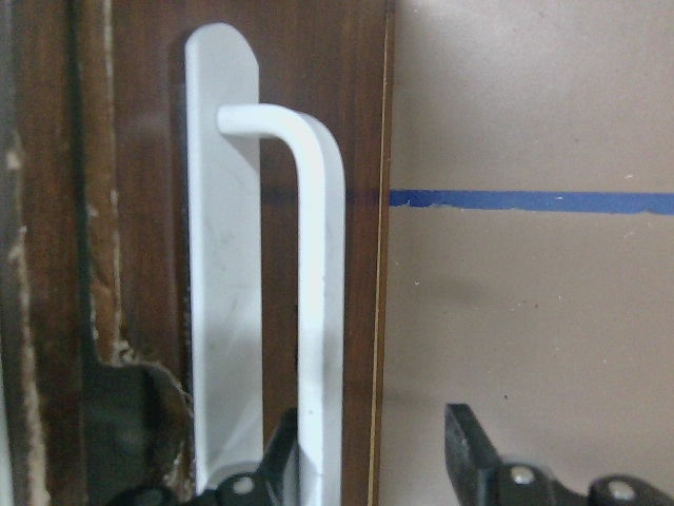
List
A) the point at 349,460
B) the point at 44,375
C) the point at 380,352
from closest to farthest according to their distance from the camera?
the point at 44,375 → the point at 349,460 → the point at 380,352

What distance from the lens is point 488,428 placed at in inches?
10.68

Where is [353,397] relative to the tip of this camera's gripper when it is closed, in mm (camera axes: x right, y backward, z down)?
(-6, -100, 19)

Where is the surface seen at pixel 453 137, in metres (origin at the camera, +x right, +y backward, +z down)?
(0.060, -0.264, -0.061)

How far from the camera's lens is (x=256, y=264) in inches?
6.04

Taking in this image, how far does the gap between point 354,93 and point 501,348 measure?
0.154 m

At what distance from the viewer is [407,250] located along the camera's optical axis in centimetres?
28.2

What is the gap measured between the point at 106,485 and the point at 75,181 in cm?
7.4

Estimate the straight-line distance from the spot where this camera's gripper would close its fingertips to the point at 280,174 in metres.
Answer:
0.092

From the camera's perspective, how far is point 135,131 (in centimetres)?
11.4

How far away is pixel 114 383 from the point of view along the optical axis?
0.117 m

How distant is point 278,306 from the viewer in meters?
0.174

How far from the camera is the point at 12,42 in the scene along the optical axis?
0.094 m

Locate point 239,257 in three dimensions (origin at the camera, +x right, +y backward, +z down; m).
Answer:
(-0.031, -0.145, 0.002)

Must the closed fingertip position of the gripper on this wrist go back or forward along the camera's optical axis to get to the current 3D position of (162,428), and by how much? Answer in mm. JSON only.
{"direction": "back", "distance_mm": 29}

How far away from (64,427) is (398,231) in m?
0.205

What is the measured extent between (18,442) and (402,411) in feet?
0.738

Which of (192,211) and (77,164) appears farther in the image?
(192,211)

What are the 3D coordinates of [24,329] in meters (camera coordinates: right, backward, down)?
(-0.066, -0.100, 0.016)

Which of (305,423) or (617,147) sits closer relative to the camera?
(305,423)

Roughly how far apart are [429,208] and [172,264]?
0.580 ft

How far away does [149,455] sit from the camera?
5.02 inches

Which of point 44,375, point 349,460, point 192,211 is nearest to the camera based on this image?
point 44,375

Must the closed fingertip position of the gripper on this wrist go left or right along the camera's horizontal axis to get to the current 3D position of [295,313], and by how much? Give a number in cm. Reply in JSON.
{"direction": "left", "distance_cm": 2.9}

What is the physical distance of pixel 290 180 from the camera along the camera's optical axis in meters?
0.171

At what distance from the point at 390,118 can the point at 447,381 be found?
153 mm

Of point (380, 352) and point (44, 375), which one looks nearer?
point (44, 375)
